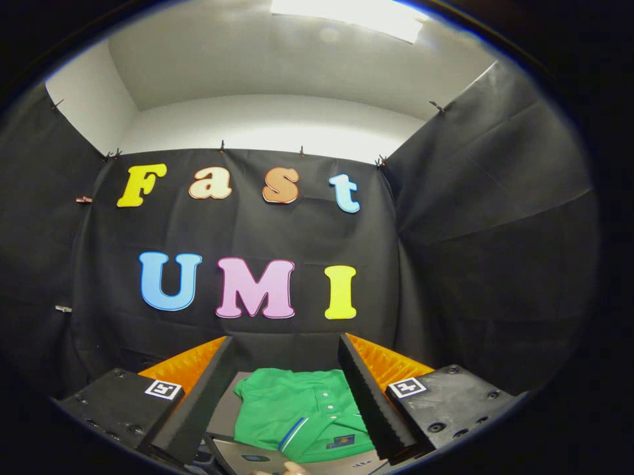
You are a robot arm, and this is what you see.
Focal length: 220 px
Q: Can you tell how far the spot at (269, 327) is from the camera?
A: Roughly 2.9 ft.
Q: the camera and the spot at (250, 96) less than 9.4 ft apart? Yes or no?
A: yes
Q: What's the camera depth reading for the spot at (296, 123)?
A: 5.6 ft, roughly.
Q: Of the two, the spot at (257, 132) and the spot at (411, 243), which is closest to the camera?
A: It looks like the spot at (411, 243) is nearer.
